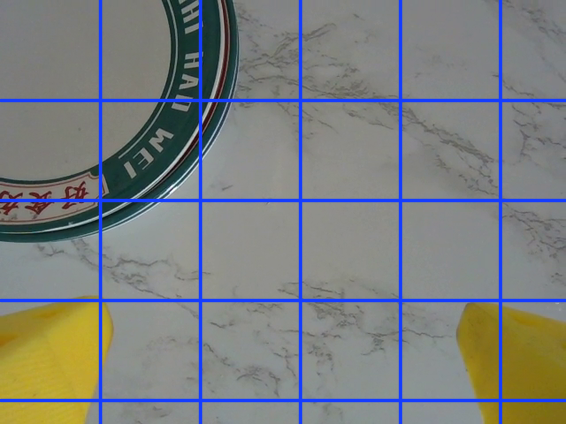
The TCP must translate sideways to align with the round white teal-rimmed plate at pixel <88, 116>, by 10.1 centimeters left.
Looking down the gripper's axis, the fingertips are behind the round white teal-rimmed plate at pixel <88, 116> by 10.5 centimeters.
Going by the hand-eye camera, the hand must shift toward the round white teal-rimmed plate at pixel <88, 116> up.
